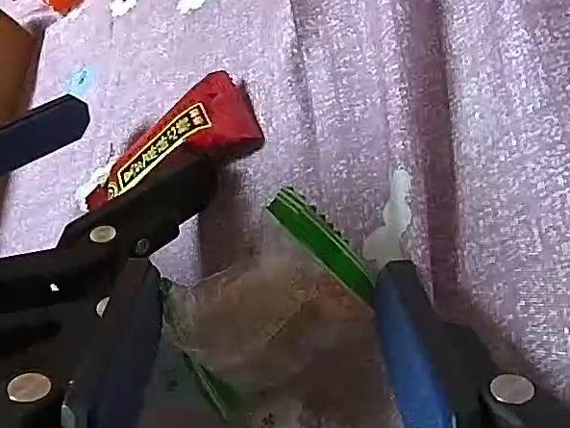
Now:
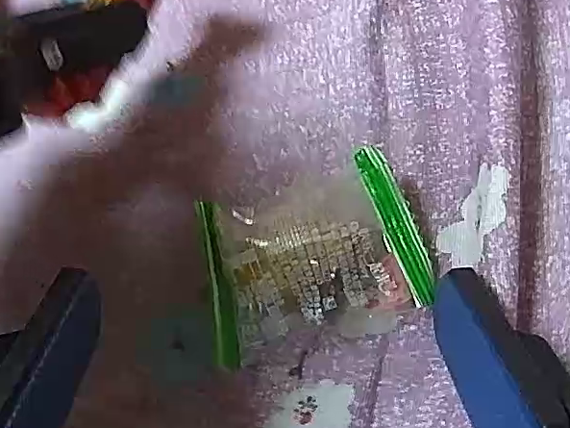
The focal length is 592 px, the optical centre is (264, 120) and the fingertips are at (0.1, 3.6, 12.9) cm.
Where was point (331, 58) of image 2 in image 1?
[266, 97]
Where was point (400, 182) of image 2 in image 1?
[328, 200]
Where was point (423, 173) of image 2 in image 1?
[346, 187]
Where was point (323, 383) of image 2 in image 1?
[280, 398]
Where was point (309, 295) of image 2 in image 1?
[266, 321]
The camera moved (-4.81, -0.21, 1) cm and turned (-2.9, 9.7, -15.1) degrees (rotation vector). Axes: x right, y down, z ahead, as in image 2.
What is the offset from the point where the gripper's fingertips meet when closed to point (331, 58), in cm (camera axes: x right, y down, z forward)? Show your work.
In image 1: (266, 97)
Lens distortion: small
With the camera's turn undone = (266, 97) rotated by (2.9, -9.7, 15.1) degrees = (176, 55)
Parallax in x = 176 - 331 = -155 px
Pixels from centre = 176 - 264 = -88 px
Depth = (focal length · move right - pixels from centre · move ahead) / parallax = (592 · (-4.81) - (-88) · 1) / (-155) = (-2847.52 - (-88)) / (-155) = -2759.52 / (-155) = 17.8 cm
Right of the camera = (x - centre x) · depth / focal length = (331 - 264) · 17.8 / 592 = 2.0 cm
Down from the camera = (y - centre y) · depth / focal length = (58 - 120) · 17.8 / 592 = -1.9 cm
From the fingertips = (right, down, depth) - fingertips = (2.0, -1.9, 17.8) - (0.1, 3.6, 12.9) = (1.9, -5.5, 4.9) cm
If I closed now, would that point be between the fingertips? no
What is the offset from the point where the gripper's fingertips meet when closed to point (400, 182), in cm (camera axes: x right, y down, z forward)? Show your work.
In image 1: (328, 200)
Lens distortion: small
With the camera's turn undone = (328, 200) rotated by (2.9, -9.7, 15.1) degrees = (210, 171)
Parallax in x = 210 - 400 = -190 px
Pixels from centre = 210 - 264 = -54 px
Depth = (focal length · move right - pixels from centre · move ahead) / parallax = (592 · (-4.81) - (-54) · 1) / (-190) = (-2847.52 - (-54)) / (-190) = -2793.52 / (-190) = 14.7 cm
Right of the camera = (x - centre x) · depth / focal length = (400 - 264) · 14.7 / 592 = 3.4 cm
Down from the camera = (y - centre y) · depth / focal length = (182 - 120) · 14.7 / 592 = 1.5 cm
From the fingertips = (right, down, depth) - fingertips = (3.4, 1.5, 14.7) - (0.1, 3.6, 12.9) = (3.3, -2.1, 1.8) cm
If I closed now, would that point be between the fingertips? no
